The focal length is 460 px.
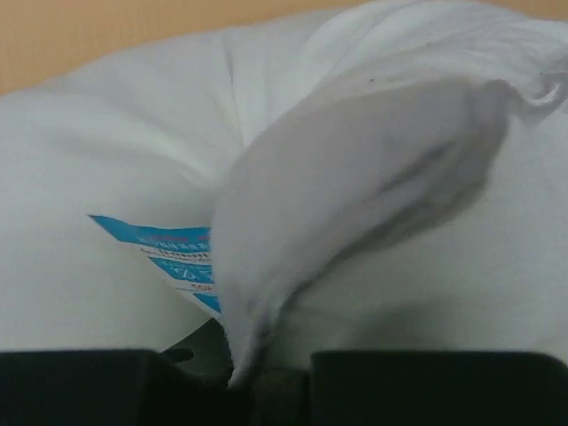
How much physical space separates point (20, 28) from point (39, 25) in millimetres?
16

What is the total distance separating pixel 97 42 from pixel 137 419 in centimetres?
37.9

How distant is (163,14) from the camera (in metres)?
0.349

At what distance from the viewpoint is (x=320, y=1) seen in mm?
331

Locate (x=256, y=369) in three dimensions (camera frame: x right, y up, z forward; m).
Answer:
(-0.004, -0.023, 0.068)

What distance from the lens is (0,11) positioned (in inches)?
14.55

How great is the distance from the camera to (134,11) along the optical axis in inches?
13.87

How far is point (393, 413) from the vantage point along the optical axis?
31 mm

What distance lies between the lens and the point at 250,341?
0.271 ft

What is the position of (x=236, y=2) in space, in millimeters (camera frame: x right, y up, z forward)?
(-35, 155, 340)

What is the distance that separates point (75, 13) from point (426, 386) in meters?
0.405

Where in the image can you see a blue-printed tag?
[170, 257]

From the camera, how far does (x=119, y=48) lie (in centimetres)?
35.4

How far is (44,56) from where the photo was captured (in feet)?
1.194
